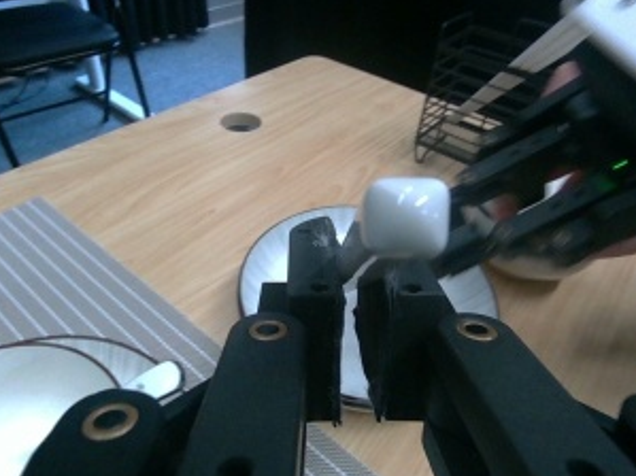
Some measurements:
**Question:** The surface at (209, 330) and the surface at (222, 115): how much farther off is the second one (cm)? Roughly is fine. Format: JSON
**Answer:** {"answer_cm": 24}

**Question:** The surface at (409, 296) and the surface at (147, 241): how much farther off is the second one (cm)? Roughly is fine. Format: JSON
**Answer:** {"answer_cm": 31}

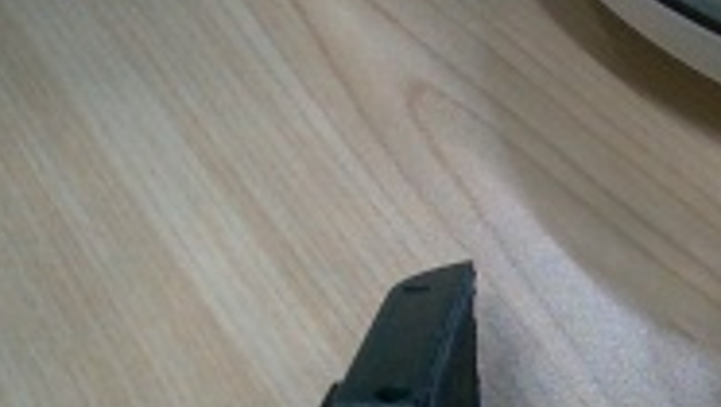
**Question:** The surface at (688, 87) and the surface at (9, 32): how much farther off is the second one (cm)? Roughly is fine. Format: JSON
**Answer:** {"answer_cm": 3}

